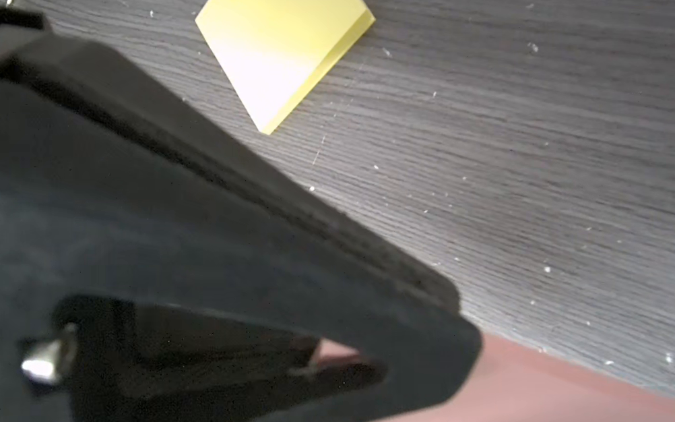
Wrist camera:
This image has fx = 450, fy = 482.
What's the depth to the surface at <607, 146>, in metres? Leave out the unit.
0.187
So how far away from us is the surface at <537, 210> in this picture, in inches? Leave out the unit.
7.8
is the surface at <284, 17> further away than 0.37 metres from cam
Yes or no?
No
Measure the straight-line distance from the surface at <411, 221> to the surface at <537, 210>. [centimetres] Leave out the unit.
5.3
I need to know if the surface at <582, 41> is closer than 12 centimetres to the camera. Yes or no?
No
